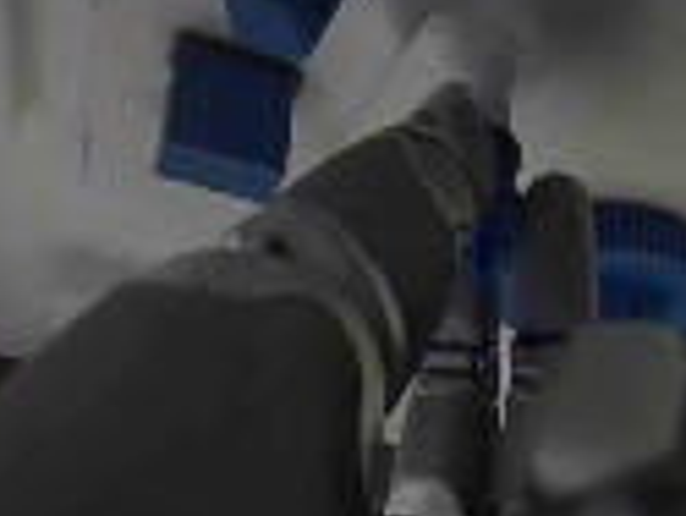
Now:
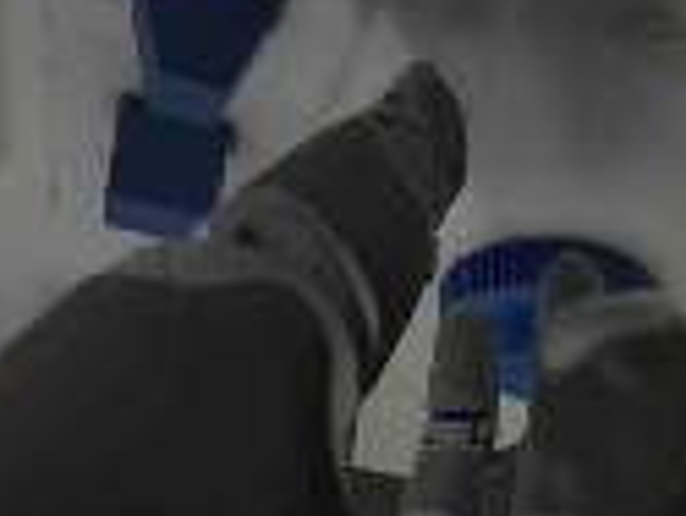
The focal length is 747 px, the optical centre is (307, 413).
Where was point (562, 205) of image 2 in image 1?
[636, 165]
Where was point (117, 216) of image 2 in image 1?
[170, 167]
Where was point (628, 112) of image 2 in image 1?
out of view
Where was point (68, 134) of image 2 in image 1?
[111, 78]
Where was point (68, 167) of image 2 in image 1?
[108, 116]
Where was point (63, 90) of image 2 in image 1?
[110, 27]
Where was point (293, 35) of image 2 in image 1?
out of view
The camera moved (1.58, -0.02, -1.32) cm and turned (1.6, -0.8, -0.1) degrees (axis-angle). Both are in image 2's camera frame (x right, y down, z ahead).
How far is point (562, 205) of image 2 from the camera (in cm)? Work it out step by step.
Same point in image 1: (636, 165)
Lens distortion: too large to triangulate
Depth: about 17.0 cm
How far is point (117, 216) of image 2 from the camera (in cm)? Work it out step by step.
Same point in image 1: (170, 167)
Lens distortion: too large to triangulate
Depth: about 14.3 cm
